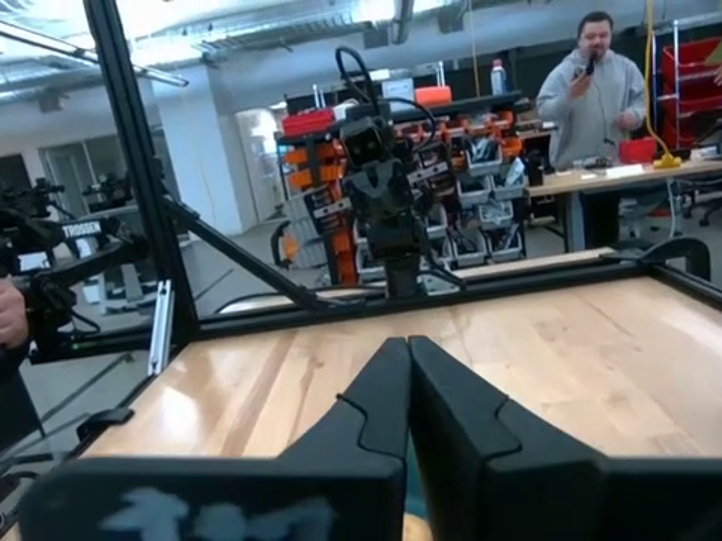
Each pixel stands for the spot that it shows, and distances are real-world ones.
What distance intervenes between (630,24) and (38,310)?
4.60 meters

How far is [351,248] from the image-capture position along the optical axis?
265.0 cm

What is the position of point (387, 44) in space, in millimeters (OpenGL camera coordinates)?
(247, 2122, -4570)

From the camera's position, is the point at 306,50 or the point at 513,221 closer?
the point at 513,221

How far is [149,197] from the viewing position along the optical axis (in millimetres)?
712

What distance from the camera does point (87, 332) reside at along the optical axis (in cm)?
81.5

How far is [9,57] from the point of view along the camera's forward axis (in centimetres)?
436.7

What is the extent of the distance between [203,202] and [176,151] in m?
0.57

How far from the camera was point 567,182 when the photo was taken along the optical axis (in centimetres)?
218.9

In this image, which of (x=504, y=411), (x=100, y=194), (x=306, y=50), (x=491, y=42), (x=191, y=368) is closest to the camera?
(x=504, y=411)

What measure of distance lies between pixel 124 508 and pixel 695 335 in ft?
2.01

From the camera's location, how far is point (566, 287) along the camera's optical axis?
723mm

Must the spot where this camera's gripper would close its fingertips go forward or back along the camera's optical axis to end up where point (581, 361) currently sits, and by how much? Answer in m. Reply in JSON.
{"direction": "forward", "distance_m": 0.403}

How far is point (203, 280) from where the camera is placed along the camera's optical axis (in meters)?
3.49

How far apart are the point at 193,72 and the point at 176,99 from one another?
31.0 cm

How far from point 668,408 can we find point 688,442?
0.05 meters

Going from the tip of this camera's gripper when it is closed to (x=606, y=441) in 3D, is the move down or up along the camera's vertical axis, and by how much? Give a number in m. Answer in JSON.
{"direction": "down", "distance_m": 0.117}

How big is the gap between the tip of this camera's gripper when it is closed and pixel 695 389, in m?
0.44

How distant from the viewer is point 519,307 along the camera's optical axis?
68.5cm

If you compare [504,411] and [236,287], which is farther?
[236,287]

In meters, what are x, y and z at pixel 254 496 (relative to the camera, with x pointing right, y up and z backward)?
(-0.008, -0.016, -0.035)

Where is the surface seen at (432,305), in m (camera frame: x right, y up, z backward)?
(0.109, -0.054, -0.749)

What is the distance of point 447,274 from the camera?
77.6cm

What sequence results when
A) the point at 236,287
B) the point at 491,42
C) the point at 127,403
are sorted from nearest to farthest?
the point at 127,403, the point at 236,287, the point at 491,42

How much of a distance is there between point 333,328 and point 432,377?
65.5cm

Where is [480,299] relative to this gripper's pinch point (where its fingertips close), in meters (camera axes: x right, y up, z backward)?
(0.172, -0.026, -0.635)

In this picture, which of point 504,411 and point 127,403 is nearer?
point 504,411
